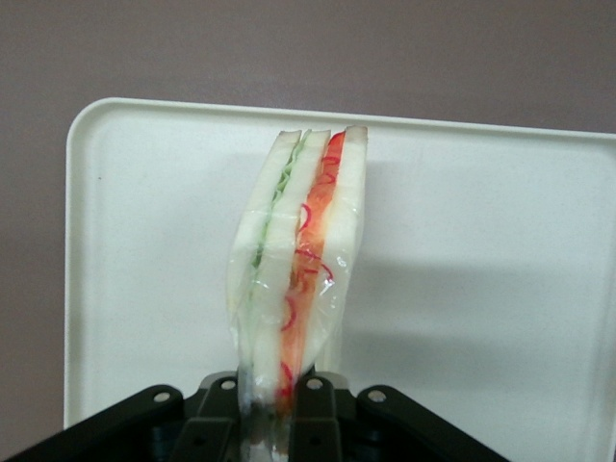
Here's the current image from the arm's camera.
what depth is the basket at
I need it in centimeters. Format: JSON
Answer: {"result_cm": null}
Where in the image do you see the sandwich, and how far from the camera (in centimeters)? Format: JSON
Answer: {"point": [297, 260], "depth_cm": 13.2}
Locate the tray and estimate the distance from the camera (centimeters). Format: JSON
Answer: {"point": [480, 290], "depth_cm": 25.3}
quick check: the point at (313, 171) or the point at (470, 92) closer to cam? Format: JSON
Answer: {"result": "point at (313, 171)"}
